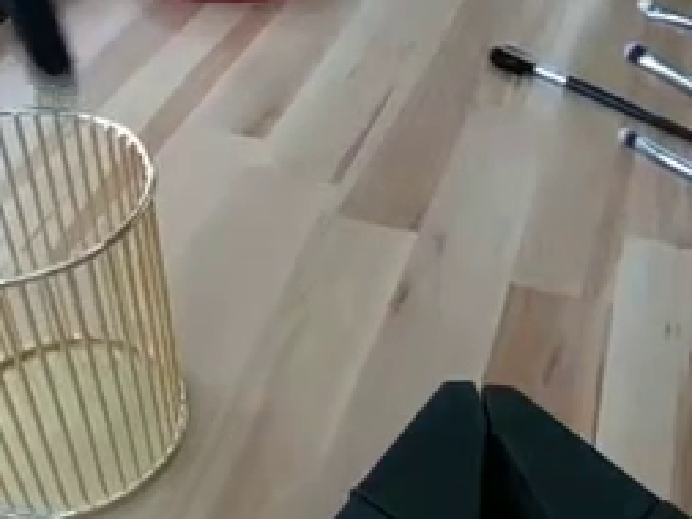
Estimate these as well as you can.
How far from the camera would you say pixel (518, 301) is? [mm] 359
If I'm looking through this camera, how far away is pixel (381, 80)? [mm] 490
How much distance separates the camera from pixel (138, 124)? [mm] 453
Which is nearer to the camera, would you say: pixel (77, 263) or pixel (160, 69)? pixel (77, 263)
